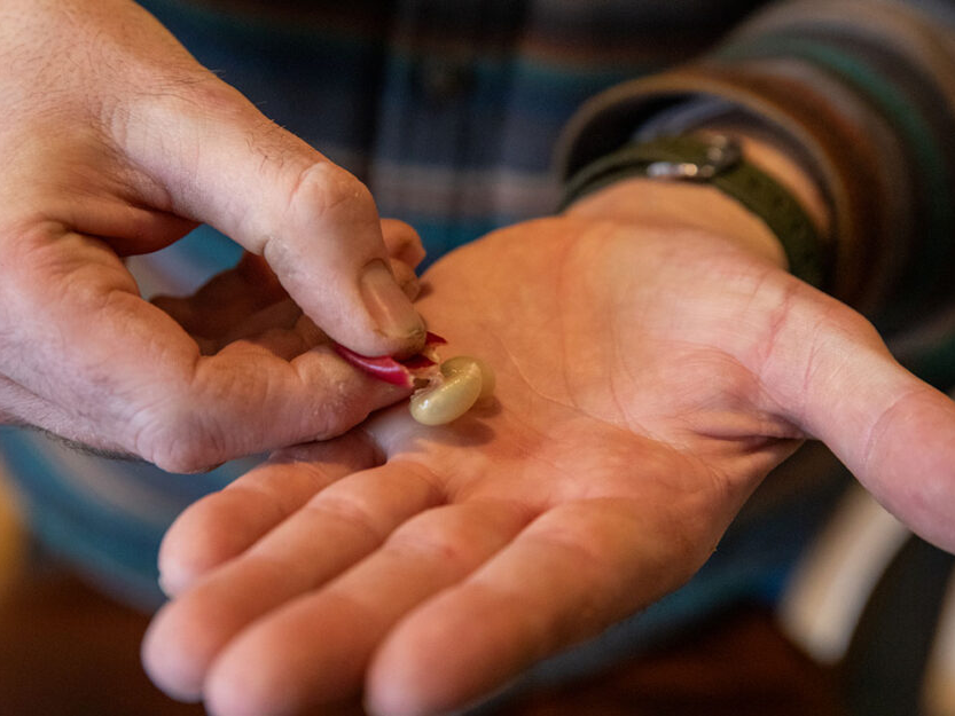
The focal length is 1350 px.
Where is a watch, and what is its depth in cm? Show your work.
Pixel: (721, 175)
Endpoints: (607, 155), (829, 251)
Size in pixels = √((829 − 607)² + (251 − 155)²) = 242 px
Actual size ≈ 6.3 cm
Depth = focal length × actual size / size in pixels = 1350 × 6.3 / 242 = 35.1 cm
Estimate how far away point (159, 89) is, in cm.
27.0
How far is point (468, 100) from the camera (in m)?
0.379
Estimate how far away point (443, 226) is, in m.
0.390
